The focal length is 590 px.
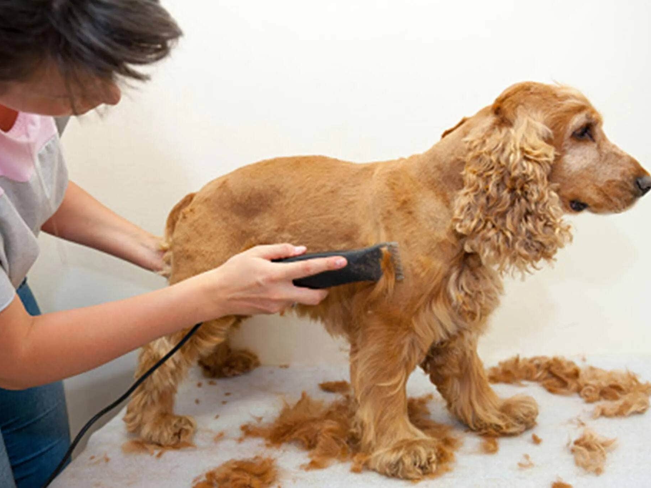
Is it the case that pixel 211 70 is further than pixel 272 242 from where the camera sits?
Yes

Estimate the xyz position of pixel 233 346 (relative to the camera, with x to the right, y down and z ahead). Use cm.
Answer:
(-27, 30, 172)

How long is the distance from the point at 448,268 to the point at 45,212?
73 cm

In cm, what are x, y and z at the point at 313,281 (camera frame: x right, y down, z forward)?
(-2, 6, 101)

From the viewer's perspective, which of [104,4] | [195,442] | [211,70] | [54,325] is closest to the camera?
[104,4]

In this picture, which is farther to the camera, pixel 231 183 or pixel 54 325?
pixel 231 183

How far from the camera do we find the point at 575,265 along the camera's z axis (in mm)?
1593

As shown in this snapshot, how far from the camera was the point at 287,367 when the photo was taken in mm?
1707

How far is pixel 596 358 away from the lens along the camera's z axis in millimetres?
1606

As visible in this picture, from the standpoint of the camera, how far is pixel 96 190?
1.66m

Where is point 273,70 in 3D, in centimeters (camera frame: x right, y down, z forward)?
(-14, -46, 154)

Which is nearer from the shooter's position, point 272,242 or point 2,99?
point 2,99

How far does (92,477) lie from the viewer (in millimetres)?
1176

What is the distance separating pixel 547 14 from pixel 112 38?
118 centimetres

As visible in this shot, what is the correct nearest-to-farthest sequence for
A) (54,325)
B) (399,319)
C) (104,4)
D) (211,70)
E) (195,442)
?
(104,4)
(54,325)
(399,319)
(195,442)
(211,70)

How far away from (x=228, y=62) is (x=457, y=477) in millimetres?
1142

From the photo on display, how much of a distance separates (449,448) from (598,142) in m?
0.65

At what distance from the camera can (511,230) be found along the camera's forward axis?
101 centimetres

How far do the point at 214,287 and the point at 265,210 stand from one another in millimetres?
331

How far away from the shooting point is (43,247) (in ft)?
5.67

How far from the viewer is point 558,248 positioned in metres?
1.06

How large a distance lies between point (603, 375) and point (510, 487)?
0.55 meters

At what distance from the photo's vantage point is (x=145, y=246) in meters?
1.40
